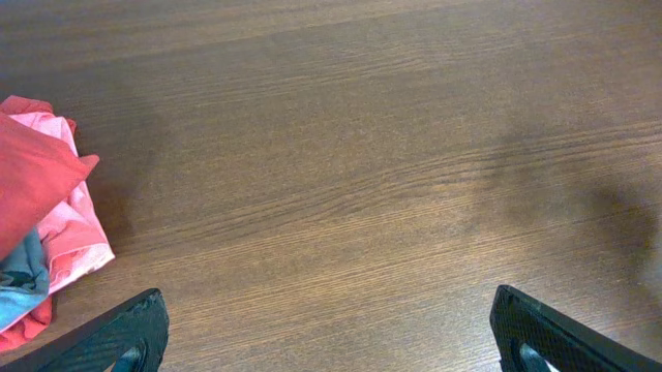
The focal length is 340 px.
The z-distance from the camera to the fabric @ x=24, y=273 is 26 cm.
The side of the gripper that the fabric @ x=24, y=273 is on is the left.
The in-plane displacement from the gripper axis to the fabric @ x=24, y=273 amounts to 24 cm left and 10 cm down.
